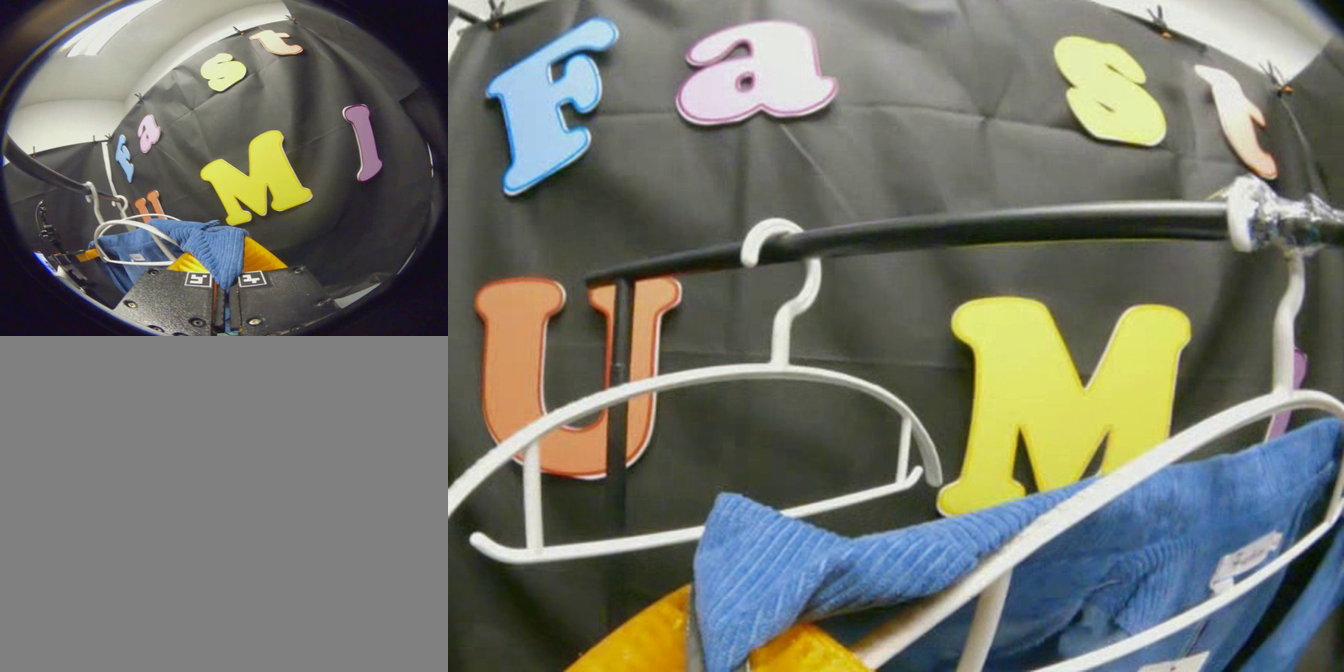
What distance separates the black clothes rail at <1003, 227> from the camera? about 8.0 inches
What distance separates the black clothes rail at <1003, 227> from point <1148, 381>? about 19.7 inches
What's the depth to point <840, 294>? about 22.5 inches
Distance from point <989, 384> to point <486, 656>? about 34.9 inches
Could you check if point <908, 519> is closer to the camera than 9.5 inches? Reply YES or NO. NO
how far away is point <1148, 381> from the camera in this shot about 23.4 inches
Report the point-to-point distance between point <840, 294> and point <547, 636>. about 27.4 inches
